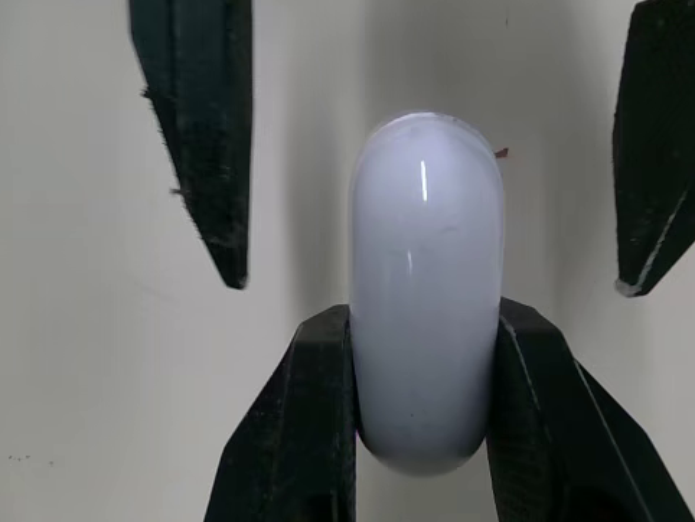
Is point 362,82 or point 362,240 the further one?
point 362,82

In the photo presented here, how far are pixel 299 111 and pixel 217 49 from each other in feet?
0.334

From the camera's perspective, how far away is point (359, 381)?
0.077 metres

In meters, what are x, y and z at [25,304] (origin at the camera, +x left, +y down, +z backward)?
(0.092, 0.013, -0.163)

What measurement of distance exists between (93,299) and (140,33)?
0.109 m

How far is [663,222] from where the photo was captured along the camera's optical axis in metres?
0.084

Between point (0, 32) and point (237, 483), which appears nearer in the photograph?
point (237, 483)

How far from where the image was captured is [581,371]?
6.9 cm

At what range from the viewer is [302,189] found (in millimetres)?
170

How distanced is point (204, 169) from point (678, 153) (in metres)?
0.070

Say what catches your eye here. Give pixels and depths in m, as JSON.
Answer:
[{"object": "closed earbud case", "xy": [426, 232], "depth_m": 0.070}]

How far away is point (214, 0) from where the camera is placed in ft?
0.236

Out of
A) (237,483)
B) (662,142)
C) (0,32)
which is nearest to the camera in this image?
(237,483)

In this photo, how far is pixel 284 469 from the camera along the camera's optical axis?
0.062 m

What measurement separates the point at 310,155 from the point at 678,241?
4.37 inches

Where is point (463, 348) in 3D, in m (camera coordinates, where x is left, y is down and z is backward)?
(-0.015, 0.011, -0.073)

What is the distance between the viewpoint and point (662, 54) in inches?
3.27

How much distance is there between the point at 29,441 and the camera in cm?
15.7
